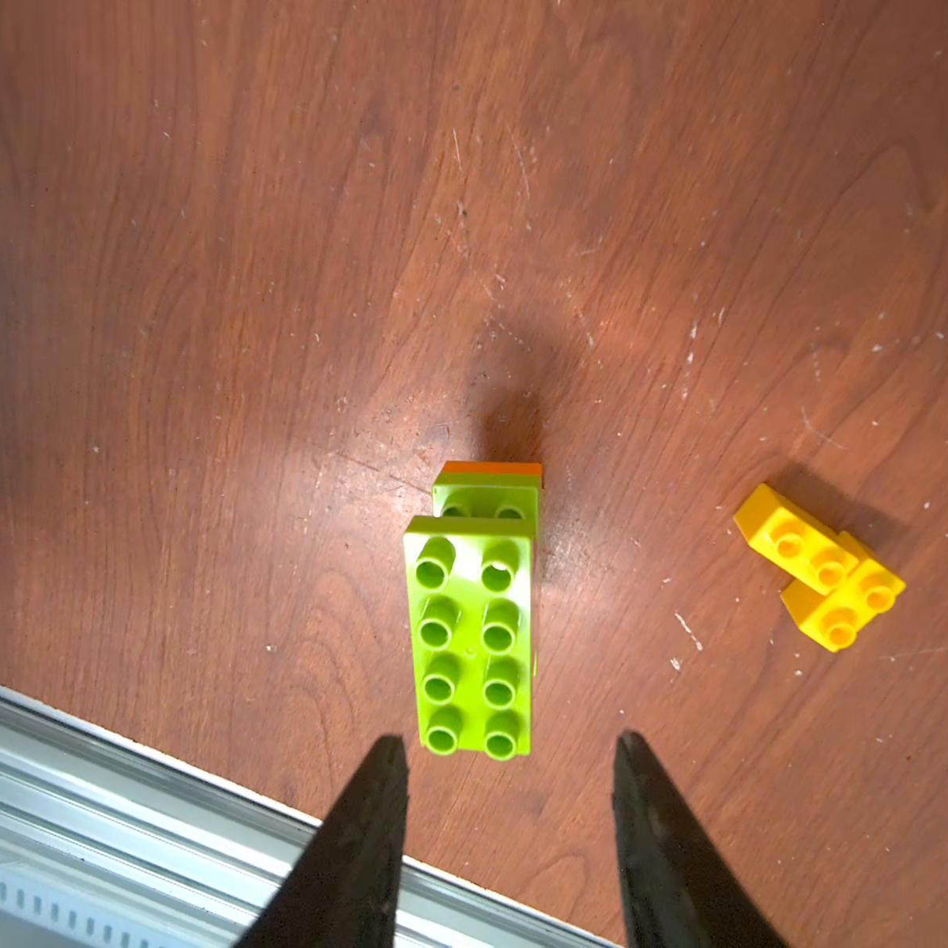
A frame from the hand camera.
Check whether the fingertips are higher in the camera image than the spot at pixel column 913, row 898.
yes
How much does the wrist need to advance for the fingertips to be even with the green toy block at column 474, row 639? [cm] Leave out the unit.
4.3
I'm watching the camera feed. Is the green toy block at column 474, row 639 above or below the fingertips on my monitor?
above
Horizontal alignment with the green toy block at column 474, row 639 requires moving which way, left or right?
left
